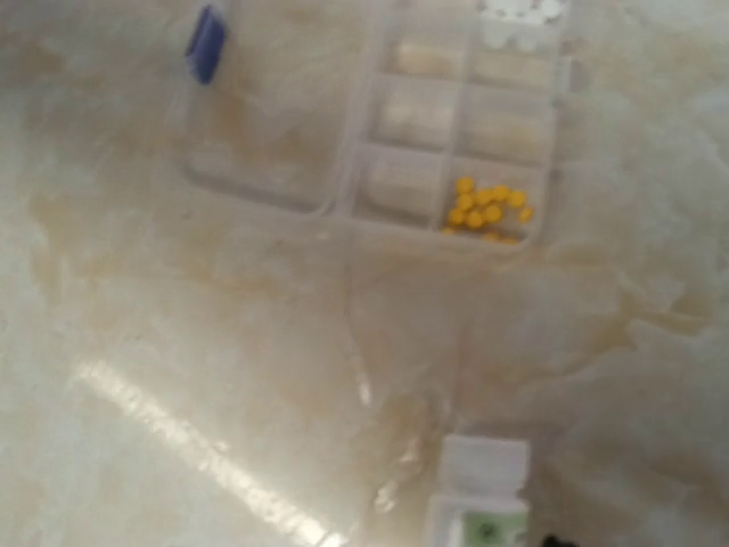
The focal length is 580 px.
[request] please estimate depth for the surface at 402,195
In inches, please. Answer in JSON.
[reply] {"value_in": 7.9}
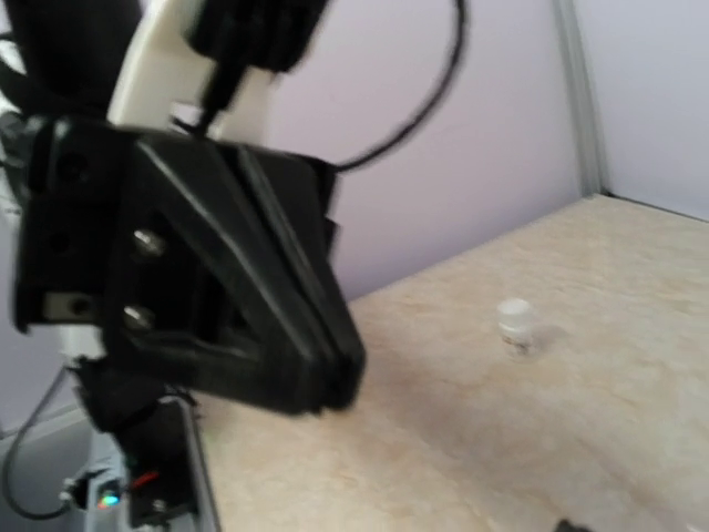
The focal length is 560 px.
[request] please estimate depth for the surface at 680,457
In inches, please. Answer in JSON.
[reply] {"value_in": 15.1}
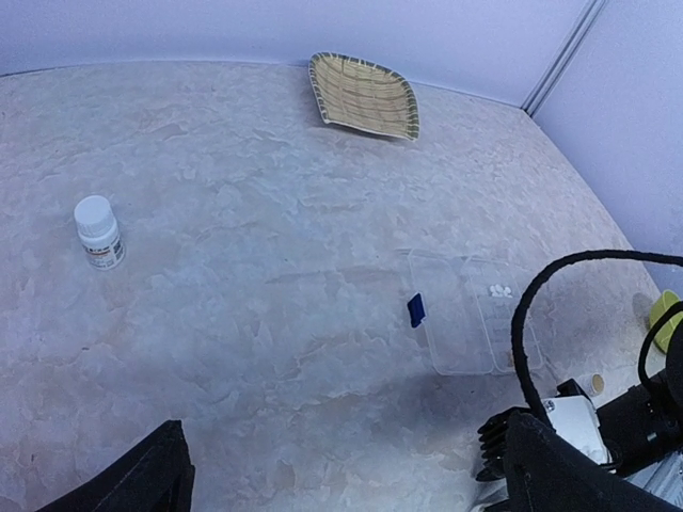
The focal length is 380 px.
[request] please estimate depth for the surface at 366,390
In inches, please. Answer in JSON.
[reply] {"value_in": 11.0}
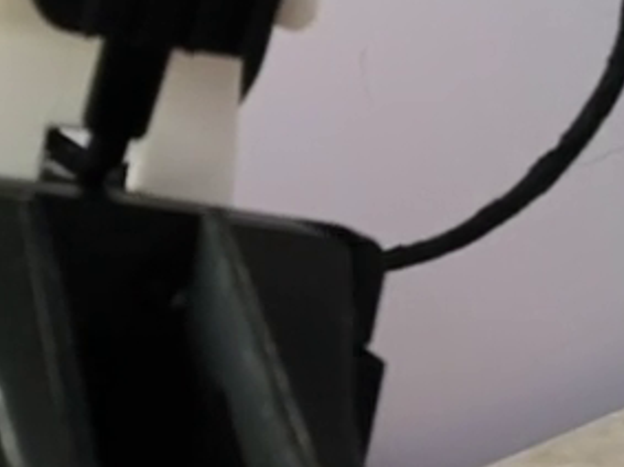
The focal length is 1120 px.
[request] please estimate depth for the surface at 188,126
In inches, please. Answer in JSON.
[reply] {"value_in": 6.8}
